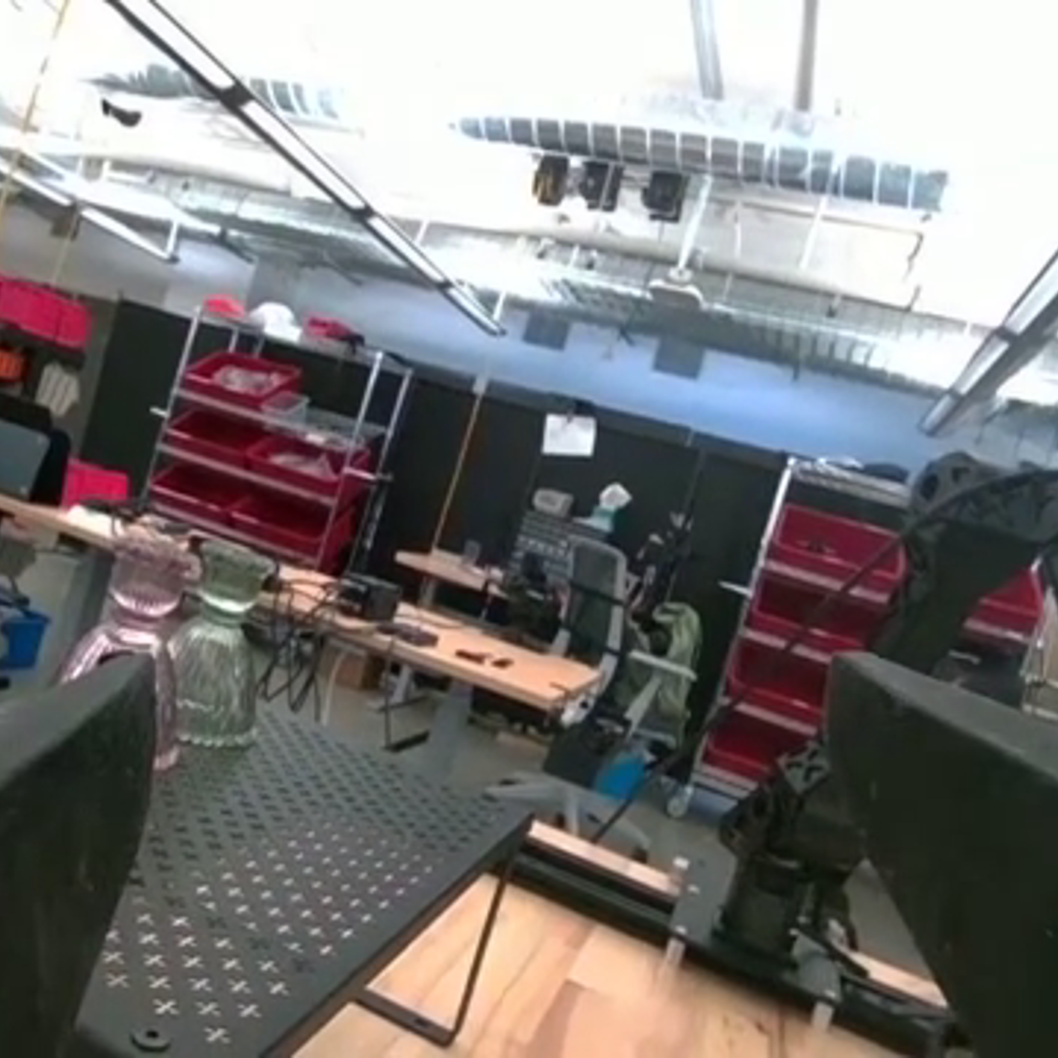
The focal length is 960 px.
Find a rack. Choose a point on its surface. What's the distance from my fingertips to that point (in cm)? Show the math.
Where the fingertips would meet: at (504, 705), depth ≈ 11.0 cm
Rack: at (268, 465), depth ≈ 443.8 cm
Forward = object depth − fingertip depth = 443.8 − 11.0 = 432.8 cm
Right of the fingertips ≈ -69.6 cm
Down from the fingertips ≈ -35.7 cm
Straight-line distance = √(forward² + right² + down²) = √(432.8² + (-69.6)² + (-35.7)²) = 439.8 cm
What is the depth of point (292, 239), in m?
4.91
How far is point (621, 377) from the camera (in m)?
4.67
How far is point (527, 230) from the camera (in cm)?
435.5
